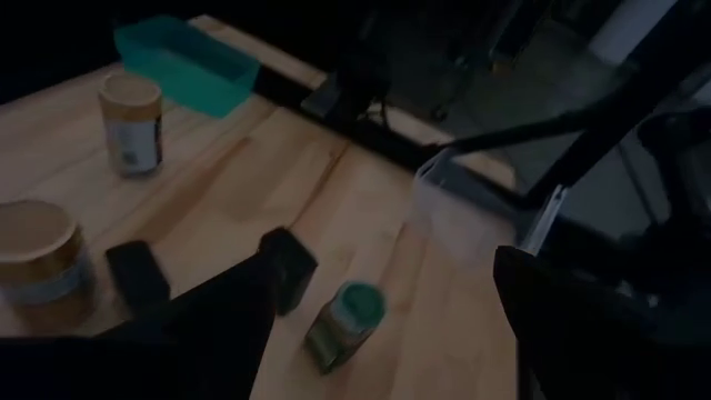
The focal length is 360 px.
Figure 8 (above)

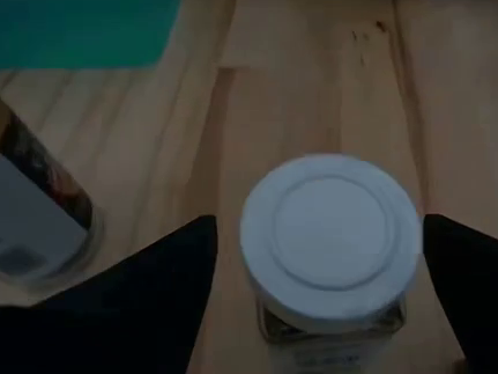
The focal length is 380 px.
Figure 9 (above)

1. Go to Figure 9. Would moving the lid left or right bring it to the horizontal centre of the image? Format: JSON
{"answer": "left"}
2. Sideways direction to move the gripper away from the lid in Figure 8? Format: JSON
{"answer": "right"}
